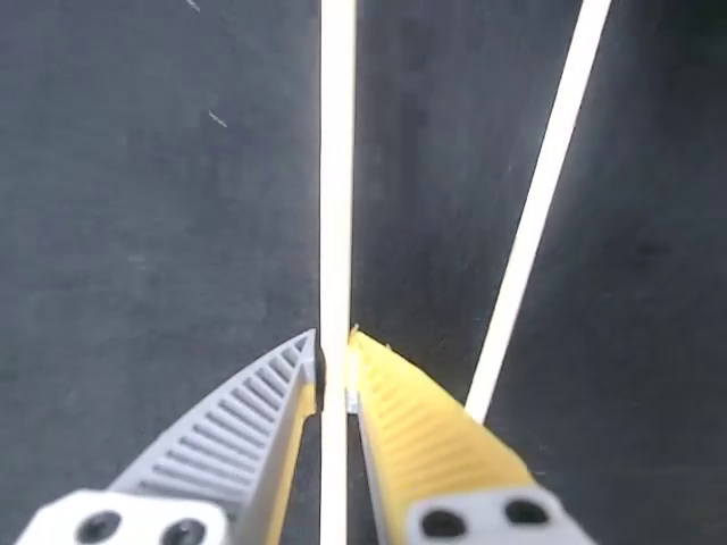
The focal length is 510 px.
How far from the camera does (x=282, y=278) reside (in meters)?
0.183

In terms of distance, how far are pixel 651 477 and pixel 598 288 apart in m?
0.074

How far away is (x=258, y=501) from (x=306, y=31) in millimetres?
136

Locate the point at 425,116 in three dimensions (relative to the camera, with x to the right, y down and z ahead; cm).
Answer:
(2.1, -5.1, 17.0)

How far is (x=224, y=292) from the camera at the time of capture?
0.603 feet

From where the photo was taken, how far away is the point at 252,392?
0.111m

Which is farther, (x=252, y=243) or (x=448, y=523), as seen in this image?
(x=252, y=243)

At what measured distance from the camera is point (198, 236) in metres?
0.179

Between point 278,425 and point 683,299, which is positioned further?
point 683,299

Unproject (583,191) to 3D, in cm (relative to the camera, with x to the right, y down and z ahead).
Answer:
(7.4, -2.6, 17.2)

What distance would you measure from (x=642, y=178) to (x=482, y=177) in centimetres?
5.1

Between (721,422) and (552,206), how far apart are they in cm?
9.9

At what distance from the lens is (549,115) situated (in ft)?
0.552

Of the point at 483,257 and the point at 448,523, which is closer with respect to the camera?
the point at 448,523

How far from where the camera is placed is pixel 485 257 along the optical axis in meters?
0.180

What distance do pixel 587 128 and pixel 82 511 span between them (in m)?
0.169

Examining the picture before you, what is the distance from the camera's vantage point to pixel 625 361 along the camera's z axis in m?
0.183

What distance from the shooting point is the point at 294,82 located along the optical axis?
0.166 m

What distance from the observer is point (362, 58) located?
0.546 feet

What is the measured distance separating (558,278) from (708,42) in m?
0.087

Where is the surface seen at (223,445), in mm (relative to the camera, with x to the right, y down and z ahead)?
(-25, 32, 94)
